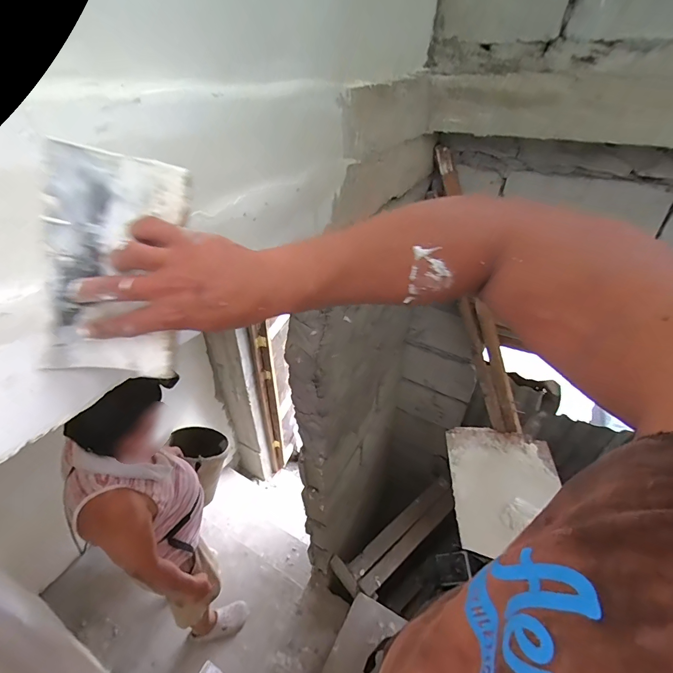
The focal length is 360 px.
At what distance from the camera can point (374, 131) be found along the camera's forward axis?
0.720m

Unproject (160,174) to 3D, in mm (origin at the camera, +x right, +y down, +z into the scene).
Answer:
(-153, -141, 316)

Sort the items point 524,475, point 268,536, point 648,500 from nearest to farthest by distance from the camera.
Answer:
point 648,500, point 524,475, point 268,536

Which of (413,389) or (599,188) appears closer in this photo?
(599,188)

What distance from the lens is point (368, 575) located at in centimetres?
158.9

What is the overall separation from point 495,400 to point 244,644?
1.633 metres

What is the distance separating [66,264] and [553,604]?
0.438 m

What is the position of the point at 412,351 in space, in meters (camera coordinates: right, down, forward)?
(0.335, 0.065, 1.606)

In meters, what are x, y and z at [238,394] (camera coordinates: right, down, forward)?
(-0.700, 0.415, 2.604)

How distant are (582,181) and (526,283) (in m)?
0.972

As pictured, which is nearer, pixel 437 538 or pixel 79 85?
pixel 79 85

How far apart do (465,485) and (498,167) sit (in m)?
1.006

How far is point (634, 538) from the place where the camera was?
180mm

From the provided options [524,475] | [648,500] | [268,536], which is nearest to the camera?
[648,500]

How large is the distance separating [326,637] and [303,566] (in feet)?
2.282

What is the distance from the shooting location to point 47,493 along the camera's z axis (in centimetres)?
152.7

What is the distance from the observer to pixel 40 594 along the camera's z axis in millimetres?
1749

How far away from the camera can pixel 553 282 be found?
0.870 ft

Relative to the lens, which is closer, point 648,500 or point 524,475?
point 648,500

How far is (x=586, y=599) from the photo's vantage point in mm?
196

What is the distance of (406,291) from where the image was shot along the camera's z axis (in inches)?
12.83

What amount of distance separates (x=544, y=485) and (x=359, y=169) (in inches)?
45.36

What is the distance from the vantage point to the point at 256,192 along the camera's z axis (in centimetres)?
49.6
